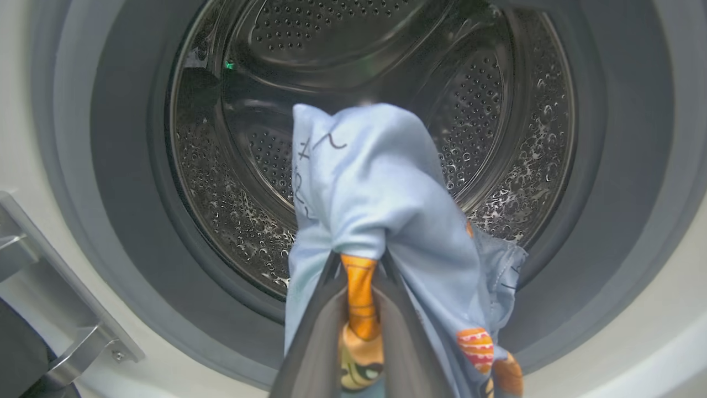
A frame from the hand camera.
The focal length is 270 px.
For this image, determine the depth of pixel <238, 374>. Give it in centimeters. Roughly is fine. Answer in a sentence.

Measured from the camera, pixel <238, 374> is 21 centimeters away.

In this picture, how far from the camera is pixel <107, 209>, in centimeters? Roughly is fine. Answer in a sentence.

The camera is separated from pixel <107, 209> by 14 centimeters.

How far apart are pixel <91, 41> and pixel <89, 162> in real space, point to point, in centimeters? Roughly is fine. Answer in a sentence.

A string stretched from pixel <91, 41> to pixel <89, 162> would measure 5 centimeters.

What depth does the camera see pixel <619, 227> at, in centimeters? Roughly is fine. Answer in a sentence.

Looking through the camera, pixel <619, 227> is about 16 centimeters away.

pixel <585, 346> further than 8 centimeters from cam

yes

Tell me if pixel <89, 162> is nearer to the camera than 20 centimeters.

yes

